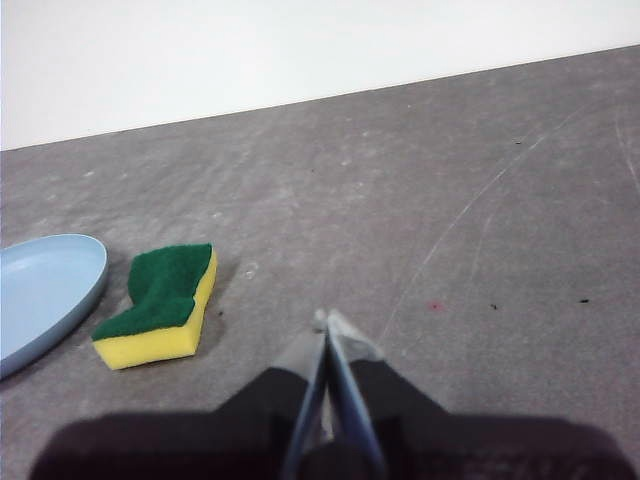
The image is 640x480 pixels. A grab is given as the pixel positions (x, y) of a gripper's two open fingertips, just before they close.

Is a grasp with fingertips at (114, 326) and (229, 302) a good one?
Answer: Yes

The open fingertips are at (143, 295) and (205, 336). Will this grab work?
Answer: No

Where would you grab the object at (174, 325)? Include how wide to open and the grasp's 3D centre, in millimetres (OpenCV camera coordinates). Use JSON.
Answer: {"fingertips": [[126, 302], [231, 267]], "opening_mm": 87, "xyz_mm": [-122, 38, 372]}

